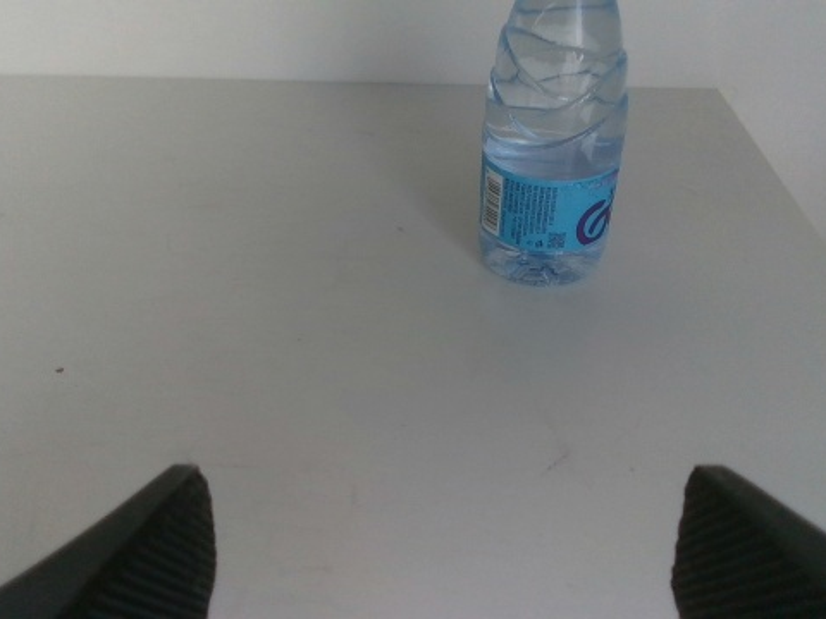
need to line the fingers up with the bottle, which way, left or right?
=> Right for the bottle.
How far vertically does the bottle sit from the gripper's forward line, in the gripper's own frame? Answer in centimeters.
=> Estimate: 3.8 centimetres up.
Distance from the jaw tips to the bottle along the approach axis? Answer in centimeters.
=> The bottle is 24.3 centimetres ahead.
